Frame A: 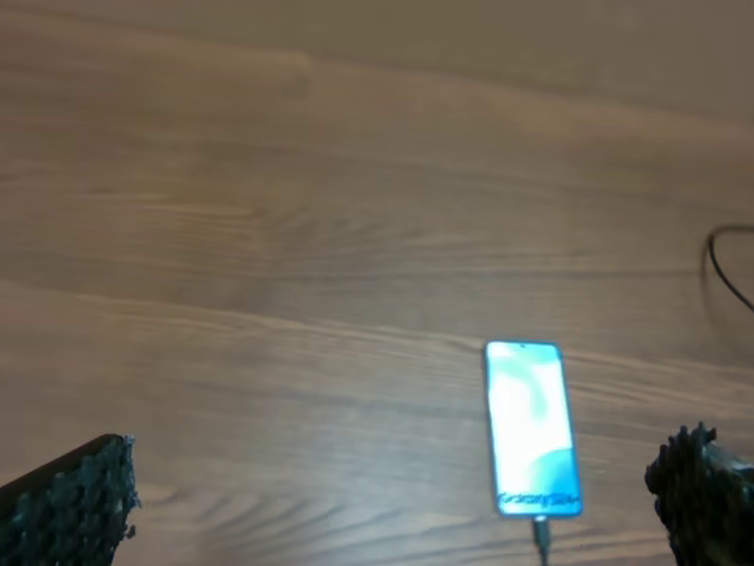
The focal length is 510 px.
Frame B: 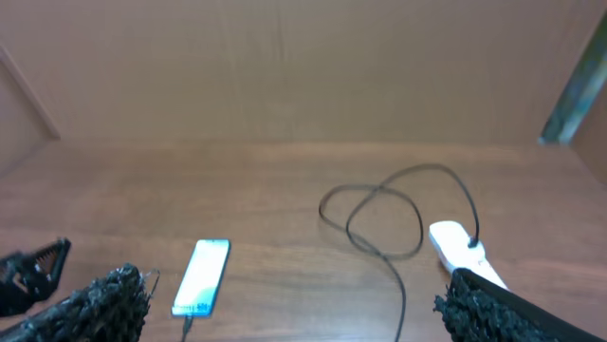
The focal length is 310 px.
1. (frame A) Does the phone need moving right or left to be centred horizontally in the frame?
Left
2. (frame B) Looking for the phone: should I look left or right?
Left
